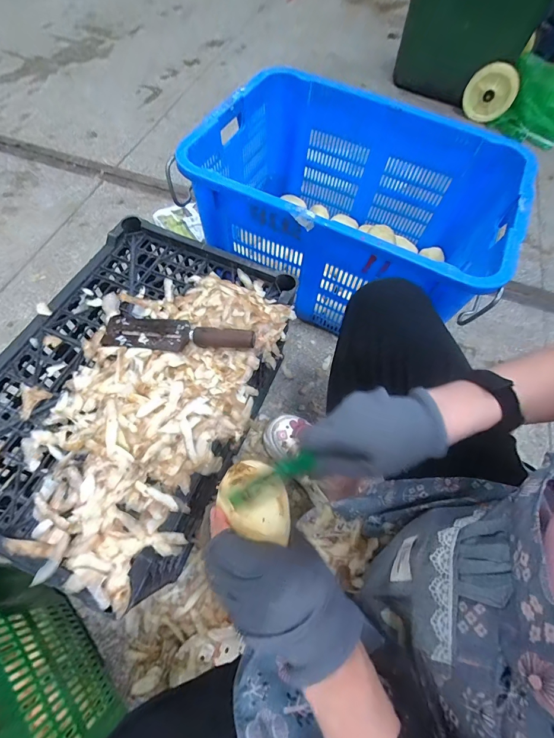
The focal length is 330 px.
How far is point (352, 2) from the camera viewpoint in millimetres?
1275

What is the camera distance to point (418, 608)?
0.331 m

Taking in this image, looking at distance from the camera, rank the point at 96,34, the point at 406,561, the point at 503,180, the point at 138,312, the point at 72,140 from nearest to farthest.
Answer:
the point at 406,561 → the point at 138,312 → the point at 503,180 → the point at 72,140 → the point at 96,34

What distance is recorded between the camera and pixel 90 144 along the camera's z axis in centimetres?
116.9

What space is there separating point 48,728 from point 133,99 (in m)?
1.703

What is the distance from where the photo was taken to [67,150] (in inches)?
45.59

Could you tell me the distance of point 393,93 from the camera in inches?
49.90

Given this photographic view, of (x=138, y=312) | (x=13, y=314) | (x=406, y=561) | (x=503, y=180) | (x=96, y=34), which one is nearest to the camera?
(x=406, y=561)

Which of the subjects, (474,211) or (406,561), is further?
(474,211)

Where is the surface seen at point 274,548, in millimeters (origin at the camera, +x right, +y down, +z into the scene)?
(-2, 131, 245)

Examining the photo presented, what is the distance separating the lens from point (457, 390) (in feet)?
0.997

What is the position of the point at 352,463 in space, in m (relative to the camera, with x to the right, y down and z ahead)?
(0.062, 0.077, 0.273)

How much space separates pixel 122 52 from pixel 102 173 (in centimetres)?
71.2

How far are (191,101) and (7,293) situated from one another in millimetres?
933

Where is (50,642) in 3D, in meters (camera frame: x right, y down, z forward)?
(-0.323, 0.392, 0.479)

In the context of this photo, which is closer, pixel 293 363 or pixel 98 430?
pixel 98 430

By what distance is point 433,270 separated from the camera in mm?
551

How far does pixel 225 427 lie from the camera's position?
1.606 feet

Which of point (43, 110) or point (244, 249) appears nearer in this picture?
point (244, 249)

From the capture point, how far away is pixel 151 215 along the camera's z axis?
1.026 meters

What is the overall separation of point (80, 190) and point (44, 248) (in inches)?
9.76

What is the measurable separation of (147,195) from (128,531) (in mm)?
1027

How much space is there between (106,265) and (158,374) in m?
0.275
